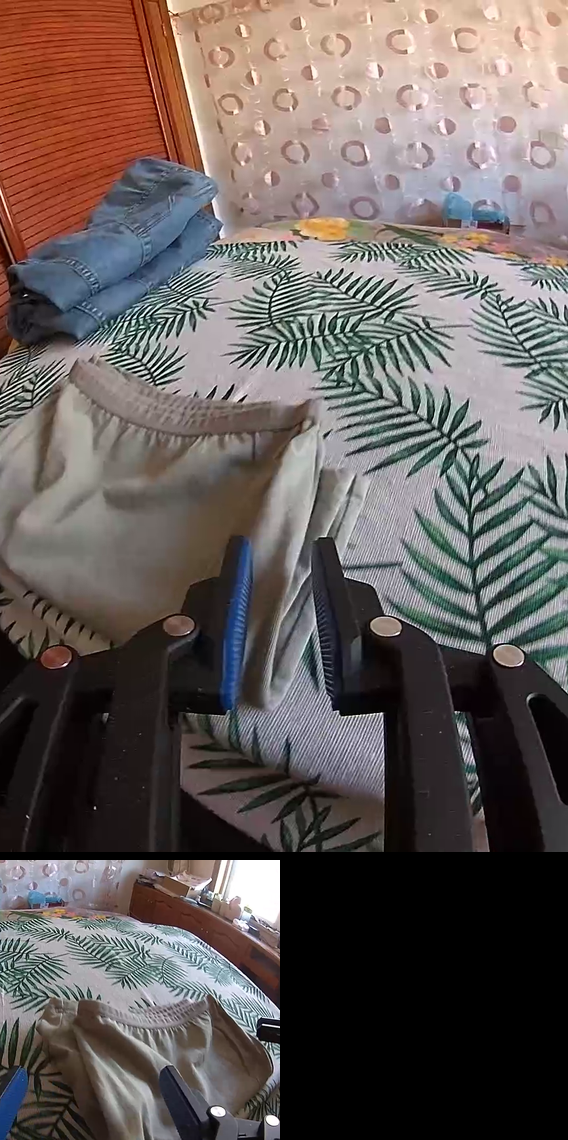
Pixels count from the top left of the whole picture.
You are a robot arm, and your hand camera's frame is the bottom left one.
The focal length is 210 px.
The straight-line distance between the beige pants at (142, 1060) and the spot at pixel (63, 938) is 10.7 in.
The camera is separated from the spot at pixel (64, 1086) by 5.5 in.
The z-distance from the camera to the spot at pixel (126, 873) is 77.5 in.
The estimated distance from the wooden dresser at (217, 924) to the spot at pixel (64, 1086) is 62.2 in.
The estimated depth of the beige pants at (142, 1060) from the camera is 5.4 in.
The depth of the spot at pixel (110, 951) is 13.0 in.
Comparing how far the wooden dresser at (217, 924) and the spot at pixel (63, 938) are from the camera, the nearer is the spot at pixel (63, 938).
